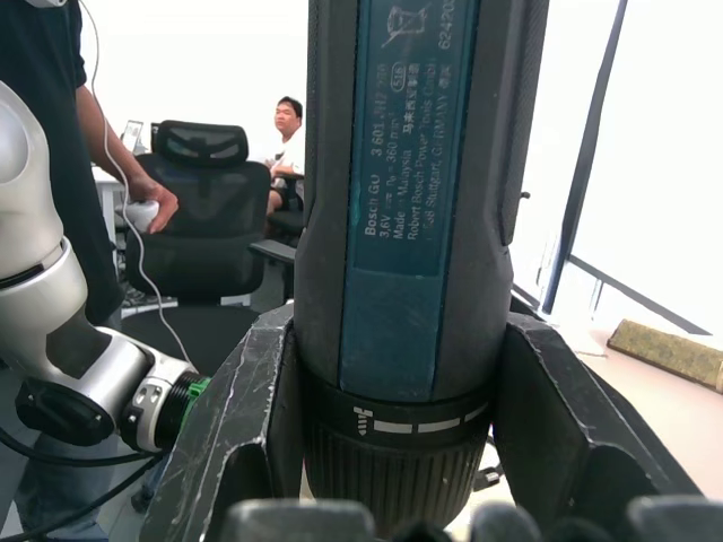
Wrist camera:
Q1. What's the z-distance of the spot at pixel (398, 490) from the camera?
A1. Approx. 8.0 centimetres.

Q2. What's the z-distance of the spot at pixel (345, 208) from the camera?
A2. Approx. 6.5 centimetres.

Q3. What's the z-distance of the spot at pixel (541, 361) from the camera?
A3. Approx. 6.7 centimetres.

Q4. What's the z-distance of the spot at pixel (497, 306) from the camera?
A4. Approx. 7.1 centimetres.

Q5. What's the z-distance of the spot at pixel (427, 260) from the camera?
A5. Approx. 6.4 centimetres.

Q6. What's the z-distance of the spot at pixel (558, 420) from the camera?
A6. Approx. 6.1 centimetres.

